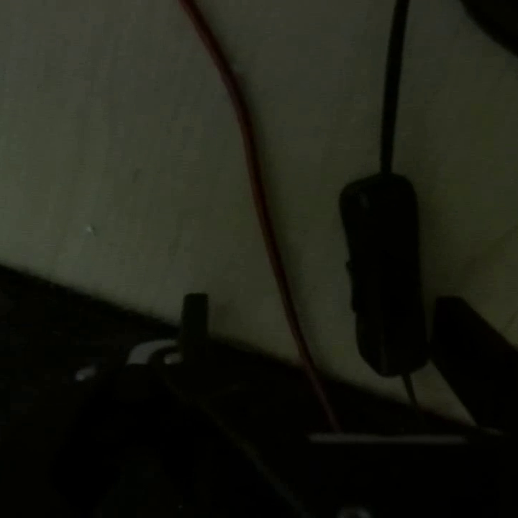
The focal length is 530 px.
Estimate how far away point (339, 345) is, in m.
0.17
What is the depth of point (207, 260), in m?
0.16
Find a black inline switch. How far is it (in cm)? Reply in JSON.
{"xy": [377, 198], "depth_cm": 14.0}
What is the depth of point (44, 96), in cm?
14.3
